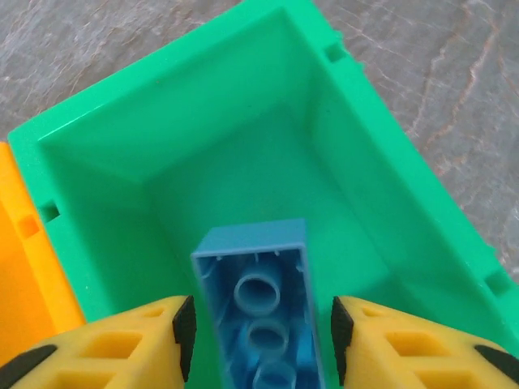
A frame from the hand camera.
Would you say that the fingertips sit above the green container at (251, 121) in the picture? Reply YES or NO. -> NO
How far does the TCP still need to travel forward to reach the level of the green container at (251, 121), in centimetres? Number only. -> 11.1
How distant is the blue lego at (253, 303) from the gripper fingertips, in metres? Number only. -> 0.005
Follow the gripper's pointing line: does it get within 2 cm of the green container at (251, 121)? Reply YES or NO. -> NO
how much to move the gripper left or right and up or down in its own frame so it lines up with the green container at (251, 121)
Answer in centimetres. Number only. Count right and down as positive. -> -0.7, -3.0
